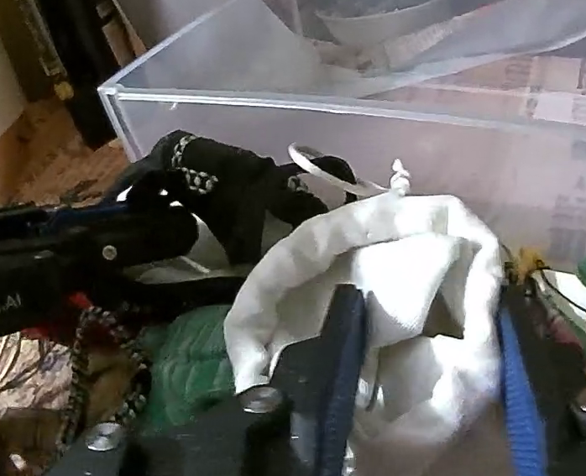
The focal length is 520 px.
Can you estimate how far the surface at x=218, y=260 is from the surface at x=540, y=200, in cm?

Roughly 11.2 cm.

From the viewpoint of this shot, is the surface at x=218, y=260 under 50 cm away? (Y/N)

Y

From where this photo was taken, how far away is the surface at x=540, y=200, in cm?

The surface at x=540, y=200 sits about 14.6 cm away.

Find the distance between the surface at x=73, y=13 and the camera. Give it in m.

Depth: 0.340 m.

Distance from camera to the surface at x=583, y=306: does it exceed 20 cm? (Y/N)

N

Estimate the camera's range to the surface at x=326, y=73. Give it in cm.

34.7 cm, roughly.

